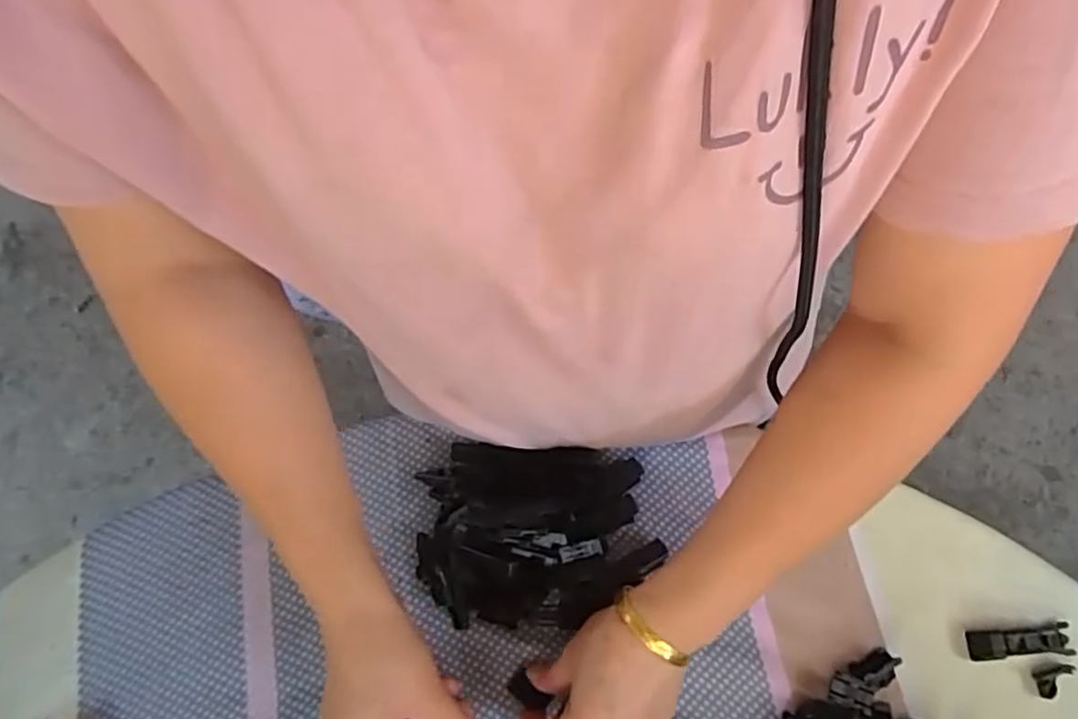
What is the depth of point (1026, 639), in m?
0.43
